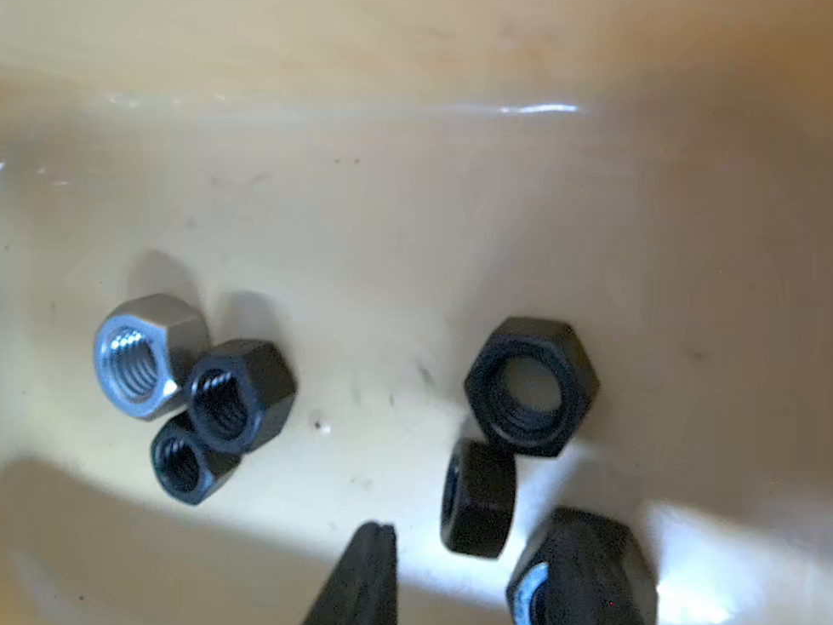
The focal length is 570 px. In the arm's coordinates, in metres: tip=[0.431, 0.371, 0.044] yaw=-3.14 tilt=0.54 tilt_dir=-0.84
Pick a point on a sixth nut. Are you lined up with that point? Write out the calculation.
Sixth nut: at (528, 607)
Going straight down, the gripper lands at: (476, 537)
Error right in the picture ~ 0.010 m
Error up in the picture ~ -0.010 m
Picture right, in the arm's axes = (cos(yaw), sin(yaw)) = (cos(-3.14), sin(-3.14)) = (-1.000, -0.002)
Picture up, in the arm's axes = (-sin(yaw), cos(yaw)) = (0.002, -1.000)
Move = error right * picture right + error up * picture up = 0.010 * (-1.000, -0.002) + (-0.010) * (0.002, -1.000) = (-0.010, 0.010) m
Target = tip + move = (0.431, 0.371) + (-0.010, 0.010) = (0.421, 0.381) m
Distance to move = sqrt((-0.010)**2 + 0.010**2) = 0.014 m
Lined up (within 0.02 m)? 0.014 < 0.02, so yes
